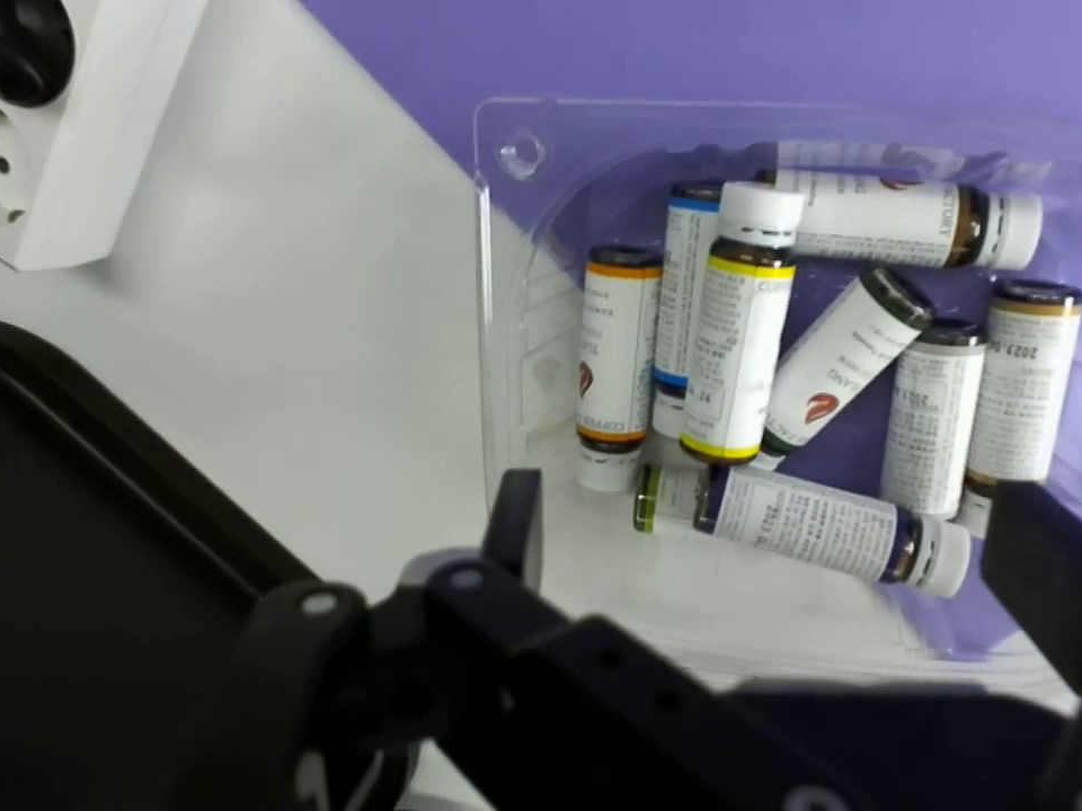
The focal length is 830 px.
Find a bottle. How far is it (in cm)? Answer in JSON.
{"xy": [752, 263], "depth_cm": 20.9}
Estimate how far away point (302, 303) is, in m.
0.297
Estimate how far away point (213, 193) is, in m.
0.289
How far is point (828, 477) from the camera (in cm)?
27.2
